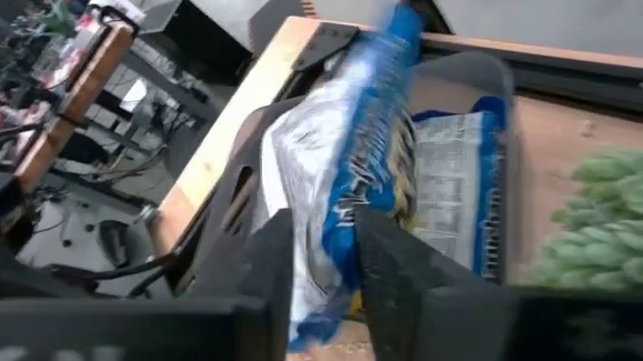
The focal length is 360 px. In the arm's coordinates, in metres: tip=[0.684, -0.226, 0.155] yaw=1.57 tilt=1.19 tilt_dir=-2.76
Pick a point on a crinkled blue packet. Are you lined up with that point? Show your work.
Crinkled blue packet: at (360, 173)
Going straight down, the gripper lands at: (321, 223)
Error right in the image ≈ 0.015 m
Error up in the image ≈ 0.012 m
Image right, in the arm's axes = (cos(yaw), sin(yaw)) = (cos(1.57), sin(1.57)) = (0.001, 1.000)
Image up, in the arm's axes = (-sin(yaw), cos(yaw)) = (-1.000, 0.001)
Move = error right · image right + error up · image up = 0.015 · (0.001, 1.000) + 0.012 · (-1.000, 0.001) = (-0.012, 0.015) m
New position = tip + move = (0.684, -0.226) + (-0.012, 0.015) = (0.672, -0.211) m
Distance to move = √((-0.012)² + 0.015²) = 0.019 m
Lined up (within 0.02 m)? 0.019 < 0.02, so yes
